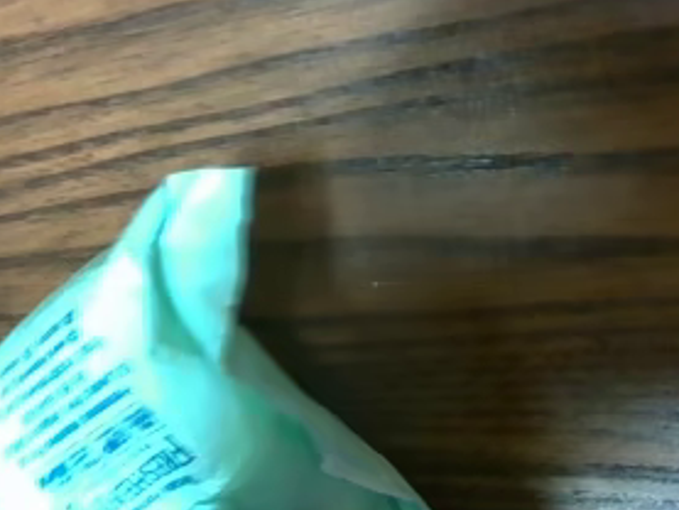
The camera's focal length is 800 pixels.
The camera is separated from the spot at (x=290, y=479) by 9.0 centimetres.
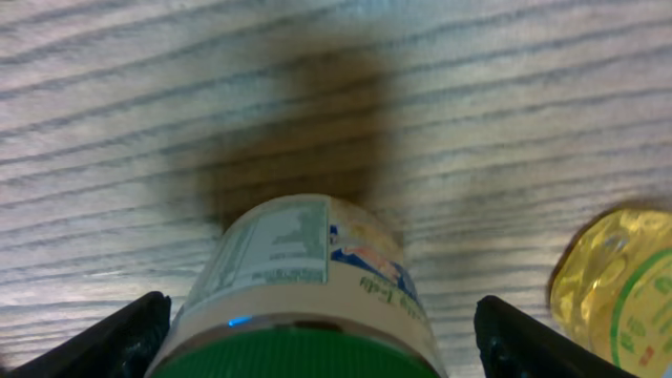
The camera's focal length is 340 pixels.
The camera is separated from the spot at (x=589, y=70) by 10.2 centimetres.
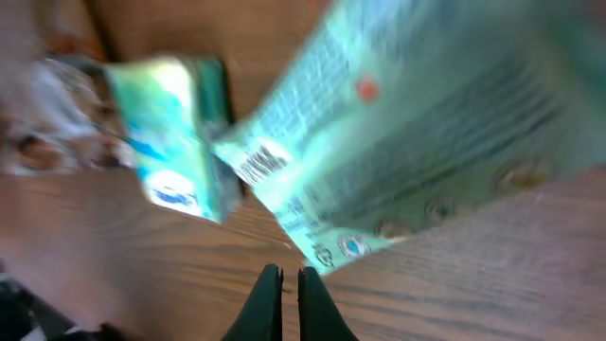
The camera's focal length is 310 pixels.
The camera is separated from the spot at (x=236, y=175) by 15.3 centimetres.
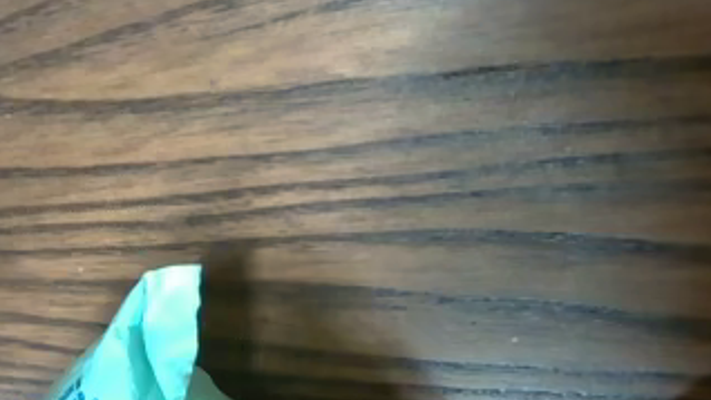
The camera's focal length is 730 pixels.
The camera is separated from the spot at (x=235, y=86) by 10.8 centimetres.
